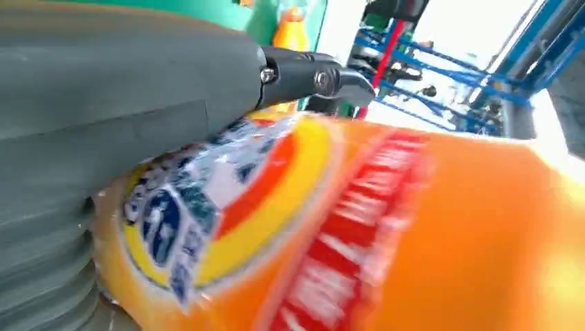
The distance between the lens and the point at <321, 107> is 44 inches.
